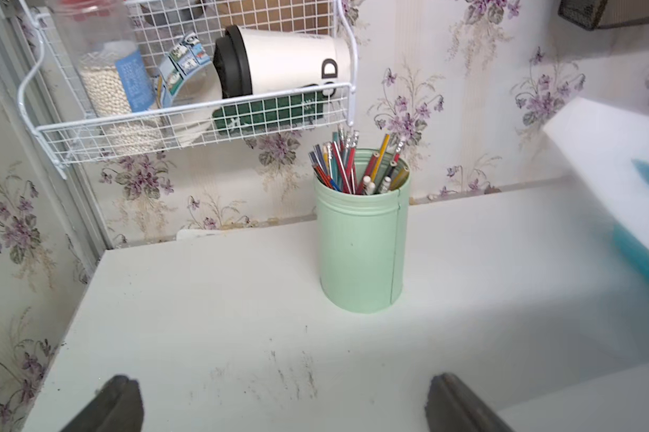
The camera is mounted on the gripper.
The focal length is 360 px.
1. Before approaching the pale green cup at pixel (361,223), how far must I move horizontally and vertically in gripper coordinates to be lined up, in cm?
7.6 centimeters to the right; 10.3 centimeters down
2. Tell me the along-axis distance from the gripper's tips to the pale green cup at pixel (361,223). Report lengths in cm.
24.4 centimeters
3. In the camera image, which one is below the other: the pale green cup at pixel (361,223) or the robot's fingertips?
the robot's fingertips
